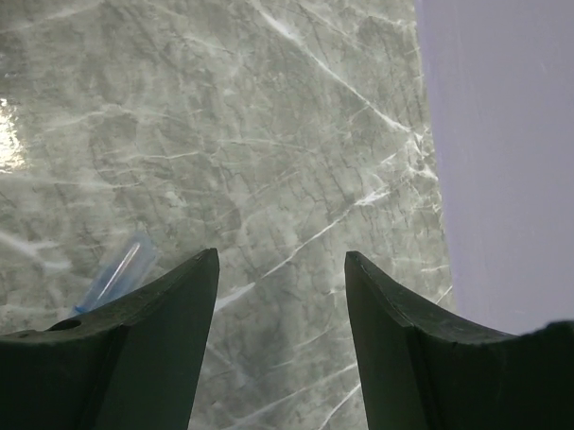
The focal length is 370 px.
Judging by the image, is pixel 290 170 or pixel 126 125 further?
pixel 290 170

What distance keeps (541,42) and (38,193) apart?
254 mm

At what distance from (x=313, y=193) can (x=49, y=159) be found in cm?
11.9

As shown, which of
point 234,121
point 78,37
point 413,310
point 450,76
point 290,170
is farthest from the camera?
point 450,76

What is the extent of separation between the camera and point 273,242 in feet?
0.606

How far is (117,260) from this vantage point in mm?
142

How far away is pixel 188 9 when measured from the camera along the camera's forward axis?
15.5 centimetres

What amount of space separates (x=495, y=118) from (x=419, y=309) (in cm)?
19.6

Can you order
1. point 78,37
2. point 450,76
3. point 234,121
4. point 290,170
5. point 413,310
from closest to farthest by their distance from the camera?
point 413,310
point 78,37
point 234,121
point 290,170
point 450,76

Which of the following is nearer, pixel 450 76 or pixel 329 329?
pixel 329 329

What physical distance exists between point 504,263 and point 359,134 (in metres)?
0.139

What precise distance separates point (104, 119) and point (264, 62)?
0.079 meters

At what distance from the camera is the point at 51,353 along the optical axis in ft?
0.166

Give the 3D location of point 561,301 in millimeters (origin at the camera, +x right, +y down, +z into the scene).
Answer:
(174, 55, 231)

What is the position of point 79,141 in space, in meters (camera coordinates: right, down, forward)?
(-0.074, -0.026, 0.133)

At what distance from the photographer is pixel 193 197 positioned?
0.522 feet

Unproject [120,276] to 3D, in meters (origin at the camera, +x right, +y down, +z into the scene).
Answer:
(-0.064, 0.023, 0.143)

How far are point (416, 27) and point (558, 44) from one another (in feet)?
0.283

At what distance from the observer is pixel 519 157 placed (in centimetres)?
22.7

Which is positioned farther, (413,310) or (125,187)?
(125,187)

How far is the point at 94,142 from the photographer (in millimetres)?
136

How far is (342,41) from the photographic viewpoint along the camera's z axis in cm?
20.8

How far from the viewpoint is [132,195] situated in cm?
14.4
